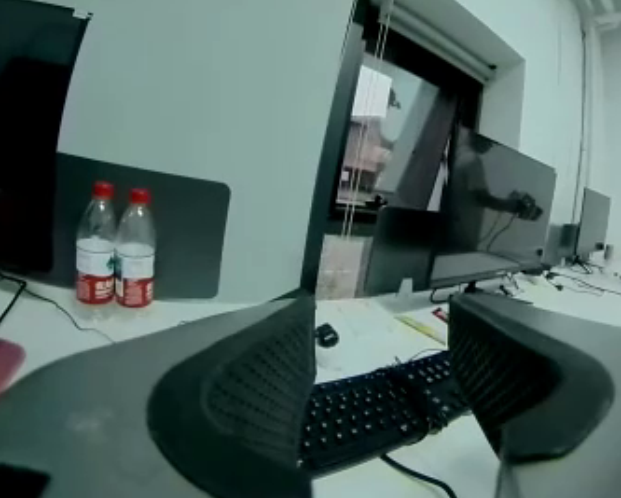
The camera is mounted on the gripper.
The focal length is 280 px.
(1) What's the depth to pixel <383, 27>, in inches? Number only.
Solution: 30.9
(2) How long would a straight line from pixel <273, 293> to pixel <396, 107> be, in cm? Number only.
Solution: 87.6
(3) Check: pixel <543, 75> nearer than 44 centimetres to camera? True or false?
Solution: false
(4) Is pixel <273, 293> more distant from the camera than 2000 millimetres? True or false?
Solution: false
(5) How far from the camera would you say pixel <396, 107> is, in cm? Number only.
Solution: 104.3
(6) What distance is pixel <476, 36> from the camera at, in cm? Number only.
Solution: 78.4
